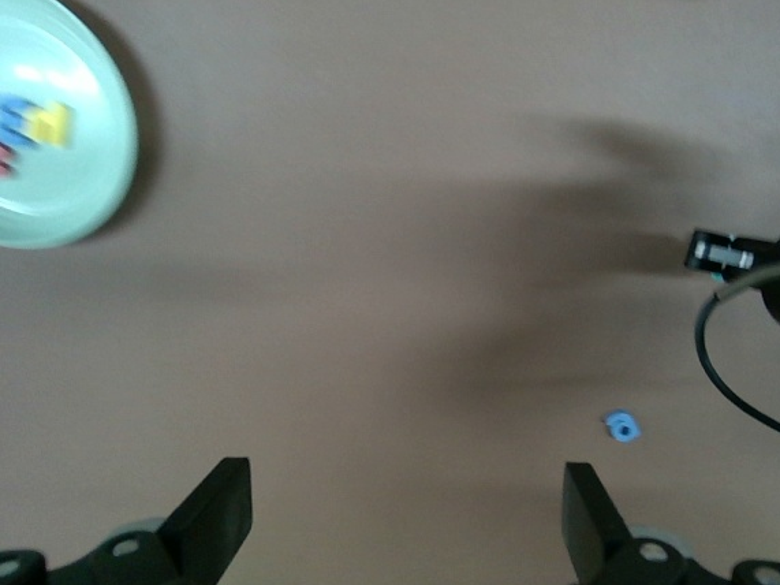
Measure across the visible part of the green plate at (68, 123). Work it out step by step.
Physical span ~ 17.0 cm
Edge pixels: (68, 11), (68, 242)
Apparent span = 242 - 11 = 231 px
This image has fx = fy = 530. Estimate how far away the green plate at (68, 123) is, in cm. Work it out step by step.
Distance from the camera = focal length * physical span / apparent span = 530 * 17.0 / 231 = 39.0 cm
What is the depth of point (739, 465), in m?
0.543
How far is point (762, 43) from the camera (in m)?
0.422
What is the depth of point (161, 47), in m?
0.405
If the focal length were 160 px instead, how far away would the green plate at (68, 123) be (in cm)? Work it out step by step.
Distance from the camera = focal length * physical span / apparent span = 160 * 17.0 / 231 = 11.8 cm
